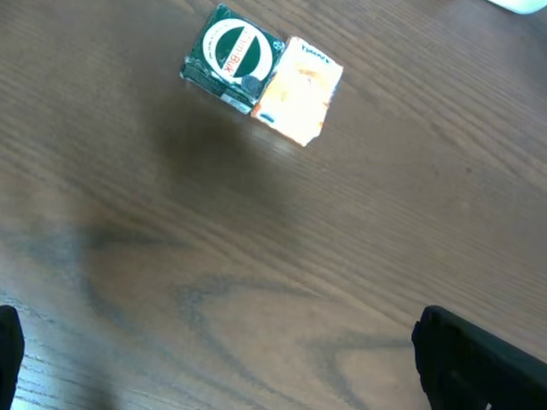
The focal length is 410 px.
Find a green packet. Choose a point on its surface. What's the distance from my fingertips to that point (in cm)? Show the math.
Where the fingertips would meet: pixel (210, 332), depth ≈ 9.5 cm
Green packet: pixel (232, 59), depth ≈ 30.6 cm
Forward = object depth - fingertip depth = 30.6 - 9.5 = 21.1 cm
Right of the fingertips ≈ 1.4 cm
Down from the fingertips ≈ -13.0 cm
Distance = √(forward² + right² + down²) = √(21.1² + 1.4² + (-13.0)²) = 24.8 cm
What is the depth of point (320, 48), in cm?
36.6
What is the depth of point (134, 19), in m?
0.318
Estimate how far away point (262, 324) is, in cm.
29.0
